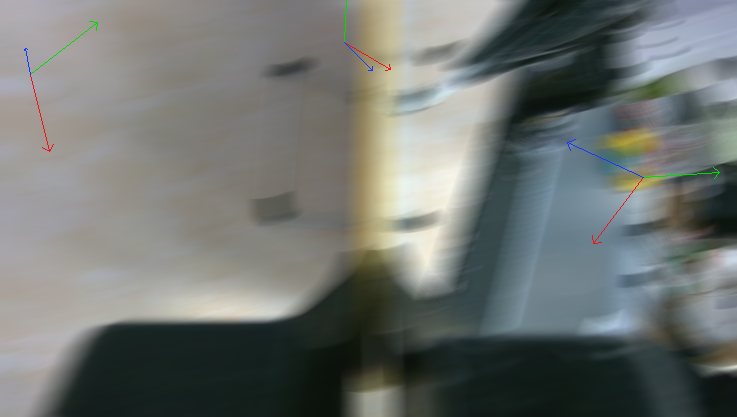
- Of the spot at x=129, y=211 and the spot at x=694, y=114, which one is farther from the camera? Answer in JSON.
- {"result": "spot at x=694, y=114"}
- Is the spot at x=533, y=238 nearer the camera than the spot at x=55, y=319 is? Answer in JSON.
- {"result": false}
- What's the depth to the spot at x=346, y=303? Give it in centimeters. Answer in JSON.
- {"result_cm": 8.8}
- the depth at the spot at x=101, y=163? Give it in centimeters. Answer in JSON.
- {"result_cm": 27.0}
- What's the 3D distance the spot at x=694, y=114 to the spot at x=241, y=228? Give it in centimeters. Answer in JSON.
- {"result_cm": 145.9}
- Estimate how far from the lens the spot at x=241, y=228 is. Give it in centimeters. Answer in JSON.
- {"result_cm": 32.4}
